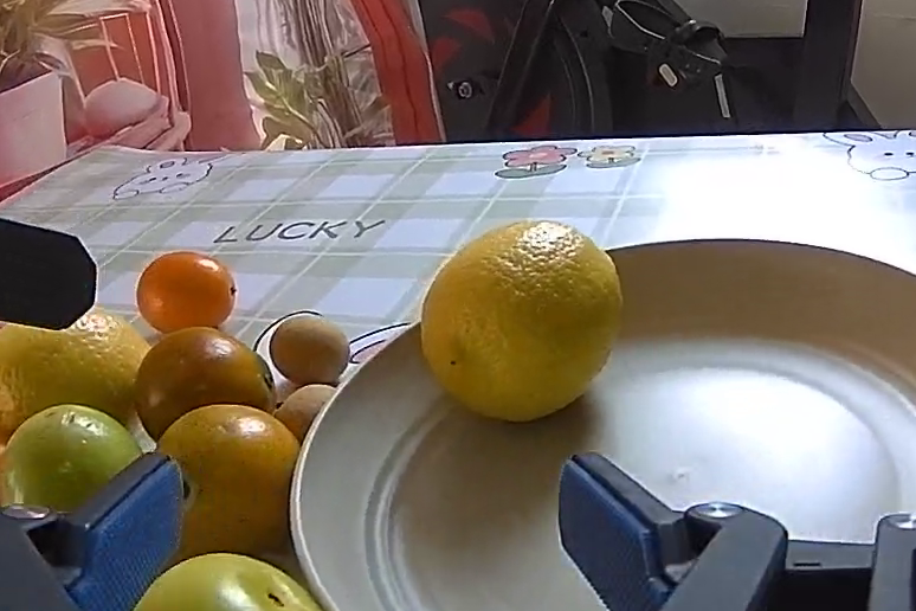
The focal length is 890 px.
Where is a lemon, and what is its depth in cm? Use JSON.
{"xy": [523, 306], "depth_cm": 23.5}
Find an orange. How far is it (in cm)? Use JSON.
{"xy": [188, 289], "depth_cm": 35.0}
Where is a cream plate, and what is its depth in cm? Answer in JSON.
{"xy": [826, 391], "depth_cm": 22.6}
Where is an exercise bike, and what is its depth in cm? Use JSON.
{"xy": [549, 33], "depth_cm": 117.9}
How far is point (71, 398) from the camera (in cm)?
26.6
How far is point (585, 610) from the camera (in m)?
0.185
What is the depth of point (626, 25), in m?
0.867
